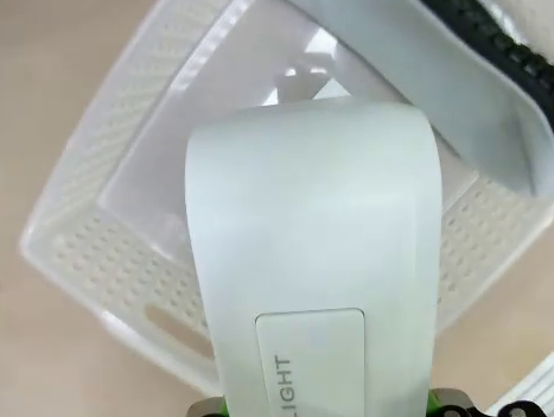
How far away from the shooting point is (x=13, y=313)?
1.034 feet

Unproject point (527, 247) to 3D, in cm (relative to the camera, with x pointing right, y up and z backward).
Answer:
(18.6, -2.7, -28.3)

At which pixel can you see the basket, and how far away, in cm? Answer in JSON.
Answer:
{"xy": [112, 175], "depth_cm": 27.5}

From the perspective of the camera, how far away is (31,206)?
285 millimetres

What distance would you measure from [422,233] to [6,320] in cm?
37.1

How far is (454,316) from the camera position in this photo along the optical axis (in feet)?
0.982

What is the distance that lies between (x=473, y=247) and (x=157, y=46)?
0.236 meters

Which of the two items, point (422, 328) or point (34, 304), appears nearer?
point (422, 328)

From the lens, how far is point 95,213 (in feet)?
0.891

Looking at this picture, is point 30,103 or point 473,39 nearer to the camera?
point 473,39

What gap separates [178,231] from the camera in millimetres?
285

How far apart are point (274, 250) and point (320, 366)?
0.027m

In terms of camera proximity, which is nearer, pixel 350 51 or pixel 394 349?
pixel 394 349

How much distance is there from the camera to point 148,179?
10.84 inches

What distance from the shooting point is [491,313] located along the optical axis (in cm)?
30.0

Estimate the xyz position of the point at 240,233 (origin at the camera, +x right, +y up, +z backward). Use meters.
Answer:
(-0.007, -0.004, -0.077)

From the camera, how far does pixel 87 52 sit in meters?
0.251

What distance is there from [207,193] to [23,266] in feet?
0.974

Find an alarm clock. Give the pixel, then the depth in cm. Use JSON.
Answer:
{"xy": [313, 246], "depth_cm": 7.6}
